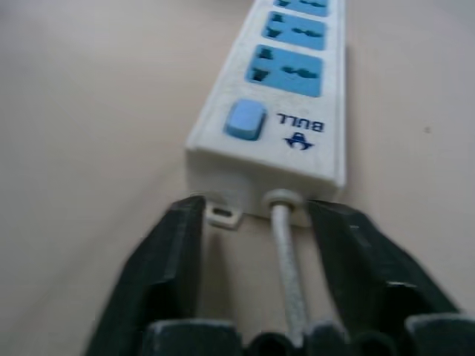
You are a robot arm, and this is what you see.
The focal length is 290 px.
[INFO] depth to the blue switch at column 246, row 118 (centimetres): 11
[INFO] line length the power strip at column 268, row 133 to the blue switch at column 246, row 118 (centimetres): 1
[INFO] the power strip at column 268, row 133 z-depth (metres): 0.11
